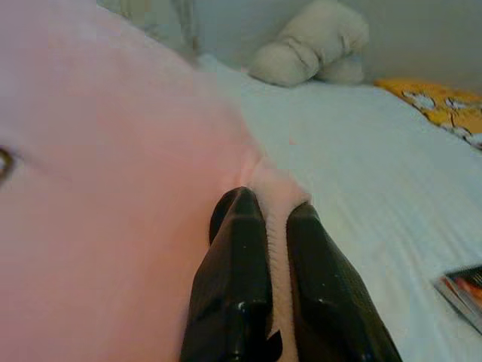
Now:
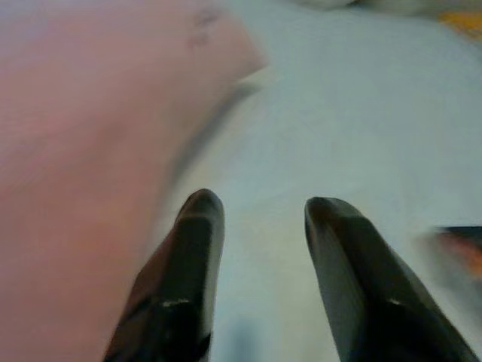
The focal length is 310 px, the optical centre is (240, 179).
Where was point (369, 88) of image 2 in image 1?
[347, 162]
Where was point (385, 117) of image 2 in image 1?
[368, 186]
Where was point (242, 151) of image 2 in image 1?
hidden
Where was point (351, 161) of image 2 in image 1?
[361, 230]
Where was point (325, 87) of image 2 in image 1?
[317, 168]
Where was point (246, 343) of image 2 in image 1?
out of view
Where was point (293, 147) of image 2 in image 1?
hidden
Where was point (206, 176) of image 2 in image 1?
hidden
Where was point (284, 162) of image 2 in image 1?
hidden
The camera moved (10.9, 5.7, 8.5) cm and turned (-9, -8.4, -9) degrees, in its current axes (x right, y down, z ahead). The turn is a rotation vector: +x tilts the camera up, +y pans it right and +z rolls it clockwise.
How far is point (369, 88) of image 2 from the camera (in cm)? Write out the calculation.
Match in image 1: (347, 162)
Lens distortion: small
Without the rotation = (347, 162) rotated by (9, 8.4, 9) degrees = (409, 132)
Shift in y = 132 - 88 = 44 px
Pixels from centre = 132 - 179 = -47 px
Depth = (focal length · move down - pixels from centre · move ahead) / shift = (310 · 5.7 - (-47) · 8.5) / 44 = (1767 - (-399.5)) / 44 = 2166.5 / 44 = 49.2 cm
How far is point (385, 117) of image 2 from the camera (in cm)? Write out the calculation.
Match in image 1: (368, 186)
Lens distortion: small
Without the rotation = (368, 186) rotated by (9, 8.4, 9) degrees = (427, 161)
Shift in y = 161 - 117 = 44 px
Pixels from centre = 161 - 179 = -18 px
Depth = (focal length · move down - pixels from centre · move ahead) / shift = (310 · 5.7 - (-18) · 8.5) / 44 = (1767 - (-153)) / 44 = 1920 / 44 = 43.6 cm
